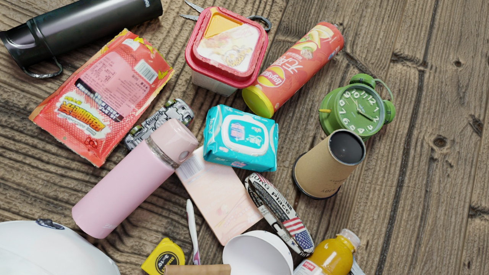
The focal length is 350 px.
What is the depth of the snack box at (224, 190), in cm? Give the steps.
Edges: (193, 152), (244, 231)
Real span across the view ~ 15.8 cm
Span in pixels = sqrt((244 - 193)**2 + (231 - 152)**2) = 94 px
Distance = focal length * real span / span in pixels = 350 * 15.8 / 94 = 58.8 cm
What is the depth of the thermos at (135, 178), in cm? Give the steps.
Edges: (81, 229), (187, 128)
Real span across the view ~ 21.9 cm
Span in pixels = sqrt((187 - 81)**2 + (229 - 128)**2) = 146 px
Distance = focal length * real span / span in pixels = 350 * 21.9 / 146 = 52.5 cm
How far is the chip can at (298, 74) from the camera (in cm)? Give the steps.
Edges: (249, 109), (338, 29)
Real span across the view ~ 21.9 cm
Span in pixels = sqrt((338 - 249)**2 + (109 - 29)**2) = 120 px
Distance = focal length * real span / span in pixels = 350 * 21.9 / 120 = 63.9 cm
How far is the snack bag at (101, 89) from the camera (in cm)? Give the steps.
Edges: (144, 38), (62, 143)
Real span across the view ~ 21.2 cm
Span in pixels = sqrt((144 - 62)**2 + (143 - 38)**2) = 133 px
Distance = focal length * real span / span in pixels = 350 * 21.2 / 133 = 55.8 cm
